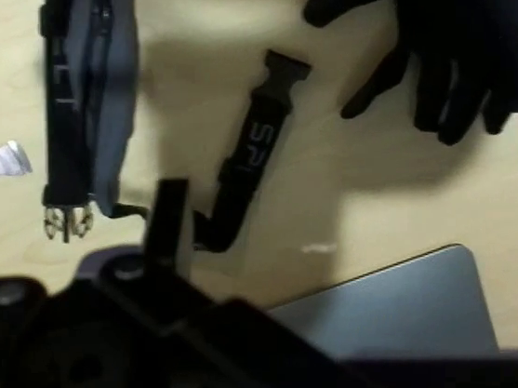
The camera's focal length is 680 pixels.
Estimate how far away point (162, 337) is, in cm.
9.6
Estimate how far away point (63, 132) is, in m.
0.474
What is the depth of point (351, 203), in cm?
54.6
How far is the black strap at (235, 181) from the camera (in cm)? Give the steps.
Physical span ≈ 15.2 cm
Edge pixels: (205, 249), (291, 58)
Span in pixels = sqrt((291 - 205)^2 + (249 - 58)^2) = 209 px
Distance = focal length * physical span / span in pixels = 680 * 15.2 / 209 = 49.5 cm
